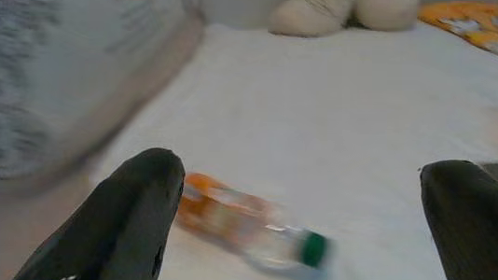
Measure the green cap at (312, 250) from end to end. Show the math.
True size ≈ 2.9 cm
Opposite edges: (307, 265), (319, 234)
Apparent size = sqrt((319 - 307)^2 + (265 - 234)^2) = 33 px
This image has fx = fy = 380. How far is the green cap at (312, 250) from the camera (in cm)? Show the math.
Depth = focal length * true size / apparent size = 380 * 2.9 / 33 = 33.4 cm
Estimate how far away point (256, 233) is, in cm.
37.7
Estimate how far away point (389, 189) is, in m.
0.461
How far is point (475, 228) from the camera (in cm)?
7.6
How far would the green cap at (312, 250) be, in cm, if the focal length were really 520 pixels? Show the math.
Depth = focal length * true size / apparent size = 520 * 2.9 / 33 = 45.7 cm
